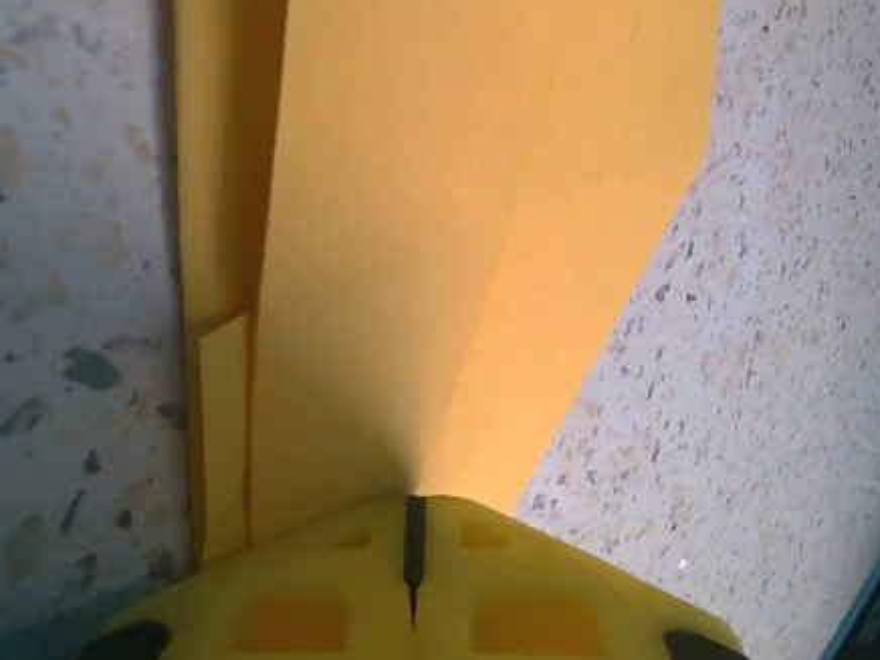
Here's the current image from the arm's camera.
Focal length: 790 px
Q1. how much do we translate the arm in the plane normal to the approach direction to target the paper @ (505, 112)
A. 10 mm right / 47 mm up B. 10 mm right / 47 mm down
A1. A

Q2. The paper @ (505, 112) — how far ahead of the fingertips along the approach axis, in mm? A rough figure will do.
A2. 17 mm

